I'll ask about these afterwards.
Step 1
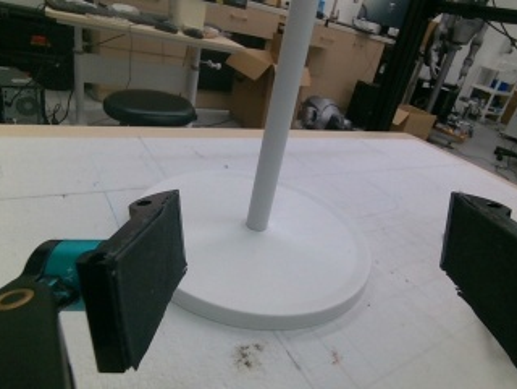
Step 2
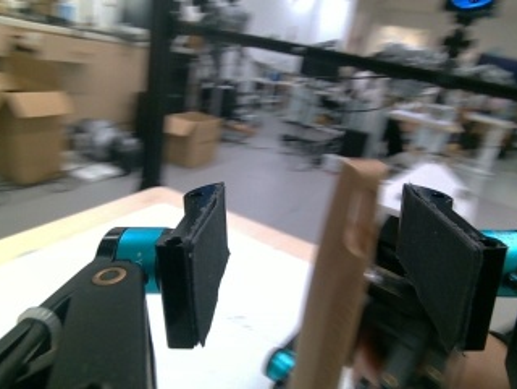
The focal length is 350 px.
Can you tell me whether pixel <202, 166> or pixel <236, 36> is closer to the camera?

Pixel <236, 36>

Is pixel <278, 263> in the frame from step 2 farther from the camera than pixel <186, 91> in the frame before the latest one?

No

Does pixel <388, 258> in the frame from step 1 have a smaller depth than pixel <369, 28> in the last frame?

Yes

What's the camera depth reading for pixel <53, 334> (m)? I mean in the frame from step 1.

0.054 metres

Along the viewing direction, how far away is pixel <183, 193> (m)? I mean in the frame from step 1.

0.339 metres

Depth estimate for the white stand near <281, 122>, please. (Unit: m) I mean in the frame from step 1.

0.264 metres

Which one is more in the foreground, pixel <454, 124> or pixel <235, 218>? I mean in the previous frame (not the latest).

Pixel <235, 218>

